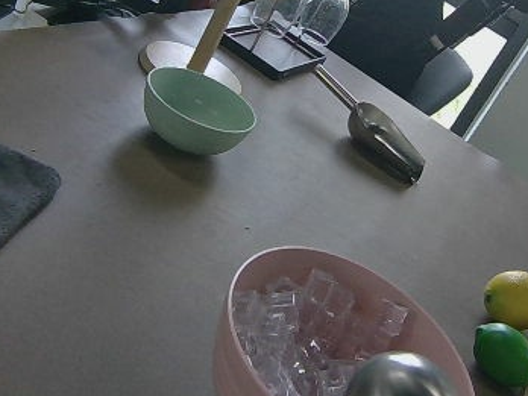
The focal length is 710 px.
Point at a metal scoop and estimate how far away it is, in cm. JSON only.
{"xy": [372, 128], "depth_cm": 106.8}
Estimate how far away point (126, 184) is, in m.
0.698
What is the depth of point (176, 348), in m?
0.547
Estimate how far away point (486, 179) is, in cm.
124.3
